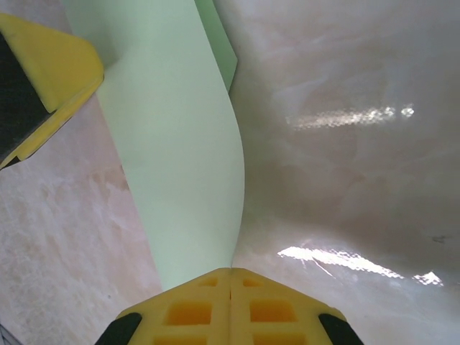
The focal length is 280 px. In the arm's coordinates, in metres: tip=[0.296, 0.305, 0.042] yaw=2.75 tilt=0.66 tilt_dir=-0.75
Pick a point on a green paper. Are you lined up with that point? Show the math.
Green paper: at (163, 96)
Going straight down, the gripper lands at: (275, 245)
Error right in the picture ≈ -0.056 m
Error up in the picture ≈ 0.061 m
Picture right, in the arm's axes = (cos(yaw), sin(yaw)) = (cos(2.75), sin(2.75)) = (-0.924, 0.382)
Picture up, in the arm's axes = (-sin(yaw), cos(yaw)) = (-0.382, -0.924)
Move = error right × picture right + error up × picture up = -0.056 × (-0.924, 0.382) + 0.061 × (-0.382, -0.924) = (0.028, -0.078) m
New position = tip + move = (0.296, 0.305) + (0.028, -0.078) = (0.324, 0.227) m
Distance to move = √(0.028² + (-0.078)²) = 0.083 m
Lined up (within 0.02 m)? 0.083 ≥ 0.02, so no
